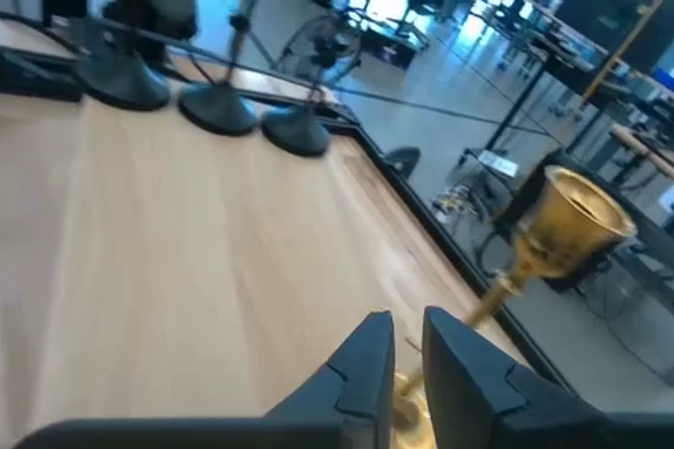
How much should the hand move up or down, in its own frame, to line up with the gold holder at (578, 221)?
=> Up by 0.013m
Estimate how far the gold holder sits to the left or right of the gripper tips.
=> Right by 0.059m
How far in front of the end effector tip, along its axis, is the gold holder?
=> 0.046m
